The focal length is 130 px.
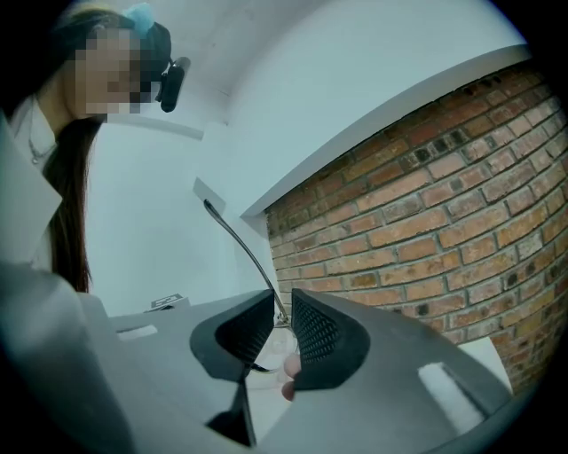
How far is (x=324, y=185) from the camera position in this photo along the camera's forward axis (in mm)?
510

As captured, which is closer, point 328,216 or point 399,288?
point 399,288

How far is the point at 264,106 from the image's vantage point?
565 millimetres

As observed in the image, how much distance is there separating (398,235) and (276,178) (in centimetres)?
44.3

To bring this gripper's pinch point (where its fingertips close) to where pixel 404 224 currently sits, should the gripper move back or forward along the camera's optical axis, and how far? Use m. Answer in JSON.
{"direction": "forward", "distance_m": 0.201}

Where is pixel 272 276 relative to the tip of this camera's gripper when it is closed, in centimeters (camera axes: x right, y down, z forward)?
(-5.9, 22.0, 58.3)

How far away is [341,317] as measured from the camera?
6.1 centimetres

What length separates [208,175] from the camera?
697 mm

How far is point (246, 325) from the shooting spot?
0.07 m

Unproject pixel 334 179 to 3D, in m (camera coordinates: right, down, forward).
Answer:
(0.190, -0.175, 0.479)

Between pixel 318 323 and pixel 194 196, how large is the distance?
2.749 feet

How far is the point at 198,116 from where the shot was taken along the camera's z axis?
84.1cm

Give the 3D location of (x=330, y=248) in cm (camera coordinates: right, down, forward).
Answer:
(17.2, 8.7, 47.9)

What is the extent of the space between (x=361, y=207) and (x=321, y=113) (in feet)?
1.05

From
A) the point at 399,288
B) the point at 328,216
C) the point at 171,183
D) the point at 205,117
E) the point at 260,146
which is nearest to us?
the point at 399,288

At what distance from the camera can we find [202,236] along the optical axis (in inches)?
24.97

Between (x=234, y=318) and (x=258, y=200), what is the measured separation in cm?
55.0

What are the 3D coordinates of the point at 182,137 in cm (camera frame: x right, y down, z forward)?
(-74.7, -64.3, 73.6)

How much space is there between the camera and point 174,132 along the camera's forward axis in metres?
0.71

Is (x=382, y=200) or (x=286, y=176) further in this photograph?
(x=286, y=176)

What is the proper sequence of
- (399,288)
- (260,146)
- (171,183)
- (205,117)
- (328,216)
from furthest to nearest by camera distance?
1. (205,117)
2. (171,183)
3. (260,146)
4. (328,216)
5. (399,288)

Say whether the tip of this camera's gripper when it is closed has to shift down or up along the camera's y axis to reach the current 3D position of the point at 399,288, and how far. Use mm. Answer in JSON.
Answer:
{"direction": "down", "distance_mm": 132}

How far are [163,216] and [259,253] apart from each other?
0.55m

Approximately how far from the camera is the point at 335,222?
47.1 cm

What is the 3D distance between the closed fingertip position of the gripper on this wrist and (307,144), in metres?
0.41

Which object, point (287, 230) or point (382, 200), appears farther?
point (287, 230)

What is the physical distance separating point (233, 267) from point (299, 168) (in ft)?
1.76
